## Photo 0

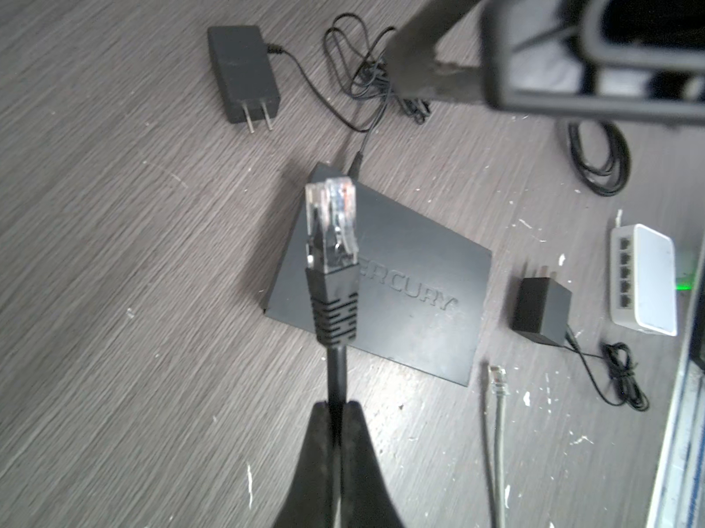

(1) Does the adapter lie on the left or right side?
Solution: Left
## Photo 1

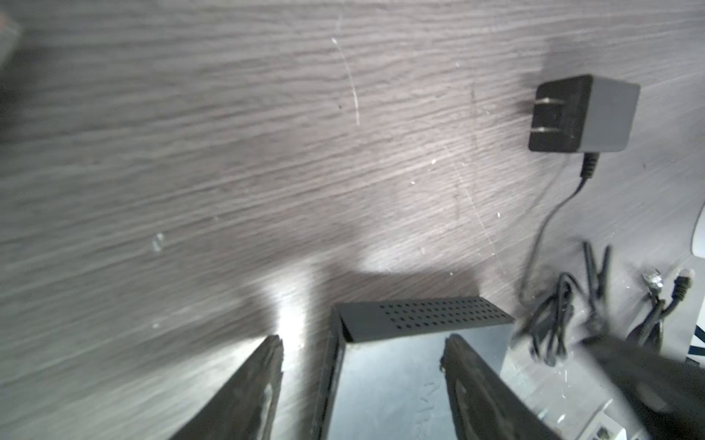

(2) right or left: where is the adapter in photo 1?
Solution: Right
